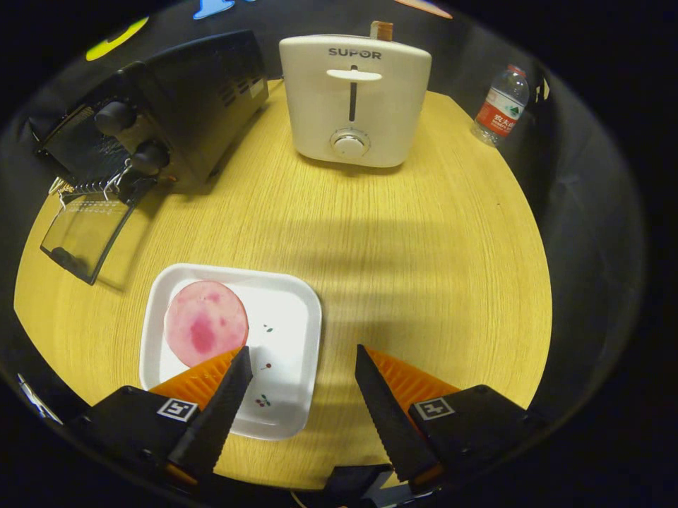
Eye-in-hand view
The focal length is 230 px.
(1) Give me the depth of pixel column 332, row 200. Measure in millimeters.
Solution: 215 millimeters, roughly.
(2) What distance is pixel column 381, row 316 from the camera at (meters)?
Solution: Pixel column 381, row 316 sits about 0.170 meters away.
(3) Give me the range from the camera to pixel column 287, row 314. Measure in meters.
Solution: Depth: 0.166 meters.
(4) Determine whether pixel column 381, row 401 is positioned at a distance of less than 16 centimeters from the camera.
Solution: Yes.
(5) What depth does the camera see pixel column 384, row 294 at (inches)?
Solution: It's 7.0 inches away.
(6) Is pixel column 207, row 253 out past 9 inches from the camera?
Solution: No.
